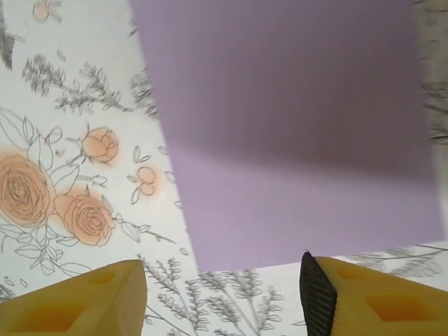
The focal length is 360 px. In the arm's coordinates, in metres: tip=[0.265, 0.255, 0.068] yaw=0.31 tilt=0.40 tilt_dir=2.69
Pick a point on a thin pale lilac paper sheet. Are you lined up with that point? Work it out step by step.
Thin pale lilac paper sheet: at (277, 26)
Where the gripper would land: (265, 200)
Gap right in the picture ≈ 0.005 m
Gap up in the picture ≈ 0.069 m
Picture right, in the arm's axes = (cos(yaw), sin(yaw)) = (cos(0.31), sin(0.31)) = (0.952, 0.305)
Picture up, in the arm's axes = (-sin(yaw), cos(yaw)) = (-0.305, 0.952)
Move = gap right × picture right + gap up × picture up = 0.005 × (0.952, 0.305) + 0.069 × (-0.305, 0.952) = (-0.016, 0.067) m
Target = tip + move = (0.265, 0.255) + (-0.016, 0.067) = (0.249, 0.322) m
Length of the move = √((-0.016)² + 0.067²) = 0.069 m
Lined up (within 0.02 m)? 0.069 ≥ 0.02, so no
